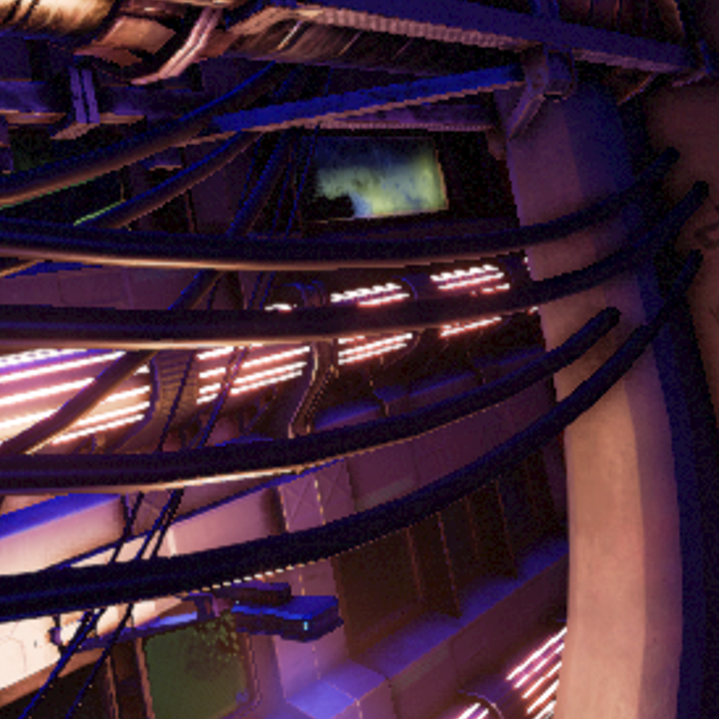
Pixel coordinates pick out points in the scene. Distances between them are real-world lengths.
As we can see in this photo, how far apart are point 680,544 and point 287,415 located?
3.98m

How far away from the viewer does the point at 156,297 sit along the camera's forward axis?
806 cm

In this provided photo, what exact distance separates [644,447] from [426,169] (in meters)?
5.75

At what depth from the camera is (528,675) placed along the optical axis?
34.0 feet

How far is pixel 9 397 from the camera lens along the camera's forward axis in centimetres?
660

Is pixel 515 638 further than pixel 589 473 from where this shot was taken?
Yes

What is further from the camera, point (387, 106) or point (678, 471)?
point (678, 471)

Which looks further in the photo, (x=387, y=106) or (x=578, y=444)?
(x=578, y=444)

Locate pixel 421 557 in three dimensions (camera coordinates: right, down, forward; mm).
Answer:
(826, 2302, 10752)

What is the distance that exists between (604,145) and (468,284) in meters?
3.14

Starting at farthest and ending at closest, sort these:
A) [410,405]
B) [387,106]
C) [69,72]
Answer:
[410,405], [387,106], [69,72]

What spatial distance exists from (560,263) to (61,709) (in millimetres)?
5752

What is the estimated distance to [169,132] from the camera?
5316mm

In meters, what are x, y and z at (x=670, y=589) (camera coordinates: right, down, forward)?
(2.71, 1.92, 7.38)

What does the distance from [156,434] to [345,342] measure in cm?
203

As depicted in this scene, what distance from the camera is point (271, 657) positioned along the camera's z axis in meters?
9.24

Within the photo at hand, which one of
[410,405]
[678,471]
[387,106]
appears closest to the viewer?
[387,106]

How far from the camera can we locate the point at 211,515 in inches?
327

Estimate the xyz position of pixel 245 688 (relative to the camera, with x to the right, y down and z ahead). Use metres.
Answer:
(-1.04, 3.15, 9.25)

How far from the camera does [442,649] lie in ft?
33.2

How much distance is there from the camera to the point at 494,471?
5791mm

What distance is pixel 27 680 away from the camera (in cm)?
772

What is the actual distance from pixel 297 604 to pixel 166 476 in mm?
1200
